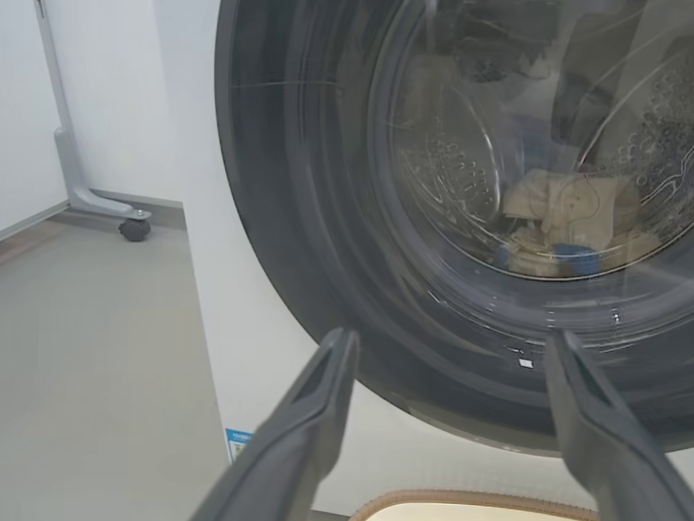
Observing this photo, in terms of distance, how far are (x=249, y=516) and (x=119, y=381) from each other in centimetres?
86.3

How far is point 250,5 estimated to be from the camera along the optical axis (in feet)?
0.931

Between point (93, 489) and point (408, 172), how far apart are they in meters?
0.587

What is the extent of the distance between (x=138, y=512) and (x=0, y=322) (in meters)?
0.554

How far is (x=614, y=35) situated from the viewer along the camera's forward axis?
30.2cm

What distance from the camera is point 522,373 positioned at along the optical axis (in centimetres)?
36.7

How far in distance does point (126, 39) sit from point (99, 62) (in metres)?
0.092

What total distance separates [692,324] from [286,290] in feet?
1.007

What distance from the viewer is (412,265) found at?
387mm

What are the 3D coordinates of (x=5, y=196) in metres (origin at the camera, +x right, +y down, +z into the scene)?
(-0.706, -0.132, 1.169)

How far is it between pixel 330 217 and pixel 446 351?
134 mm

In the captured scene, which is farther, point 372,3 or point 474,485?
point 474,485

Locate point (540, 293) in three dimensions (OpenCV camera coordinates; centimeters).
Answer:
(16.3, 2.8, 39.6)

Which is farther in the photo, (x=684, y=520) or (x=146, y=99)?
(x=146, y=99)

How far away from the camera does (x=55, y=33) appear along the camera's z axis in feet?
3.769

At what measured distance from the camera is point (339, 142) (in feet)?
1.146

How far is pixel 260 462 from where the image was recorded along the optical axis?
0.248ft

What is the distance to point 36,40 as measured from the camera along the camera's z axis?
1.144 m

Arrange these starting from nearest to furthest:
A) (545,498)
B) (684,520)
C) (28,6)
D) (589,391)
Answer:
1. (684,520)
2. (589,391)
3. (545,498)
4. (28,6)

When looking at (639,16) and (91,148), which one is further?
(91,148)

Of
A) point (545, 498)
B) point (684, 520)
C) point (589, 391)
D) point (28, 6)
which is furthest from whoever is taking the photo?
point (28, 6)

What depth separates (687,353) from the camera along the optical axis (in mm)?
325

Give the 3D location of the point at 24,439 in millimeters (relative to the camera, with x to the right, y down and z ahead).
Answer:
(-437, 247, 751)
